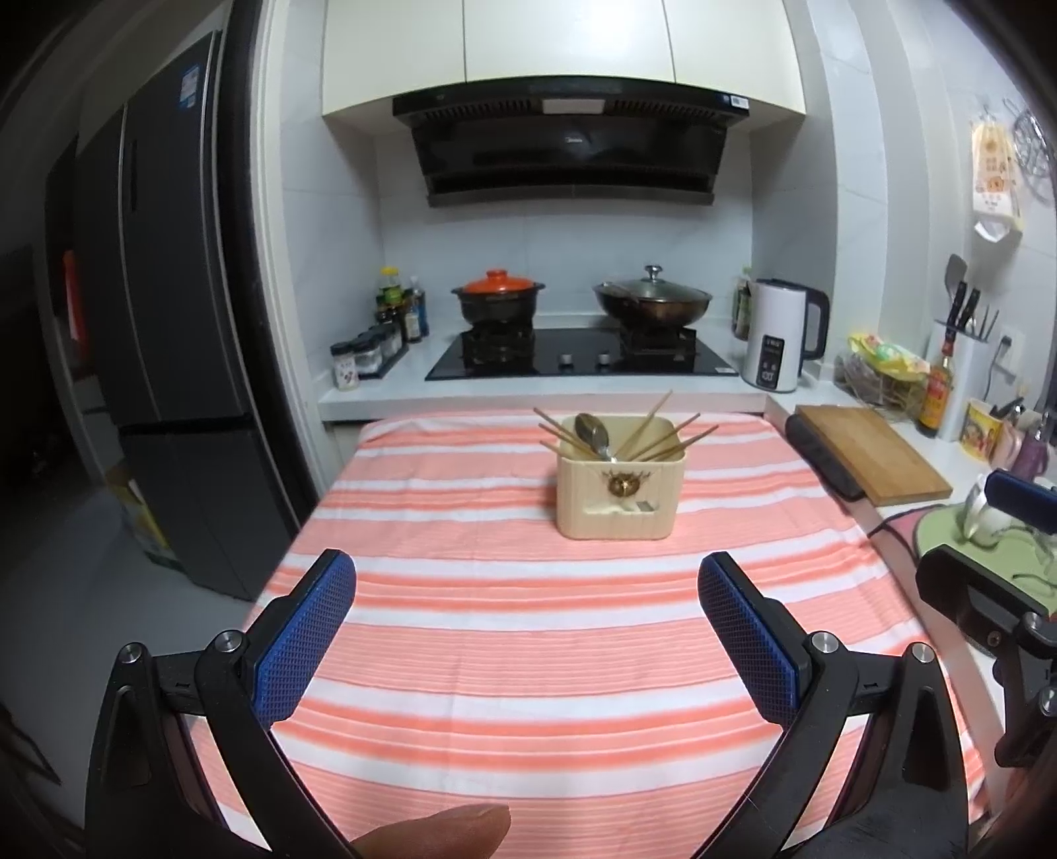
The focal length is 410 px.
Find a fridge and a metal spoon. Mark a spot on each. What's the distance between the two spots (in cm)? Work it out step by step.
Fridge: pixel (236, 463), depth ≈ 89.4 cm
Metal spoon: pixel (588, 427), depth ≈ 57.6 cm
Gap across the image ≈ 86.4 cm
Depth gap = 89.4 - 57.6 = 31.8 cm
Total distance = sqrt(gap across the image^2 + depth gap^2) = sqrt(86.4^2 + 31.8^2) = 92.1 cm
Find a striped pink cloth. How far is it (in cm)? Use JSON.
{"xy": [534, 669], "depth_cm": 36.7}
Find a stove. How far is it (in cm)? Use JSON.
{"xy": [486, 350], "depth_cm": 103.8}
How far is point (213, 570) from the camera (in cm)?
116.8
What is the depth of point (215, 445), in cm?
87.6
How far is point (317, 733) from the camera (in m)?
0.284
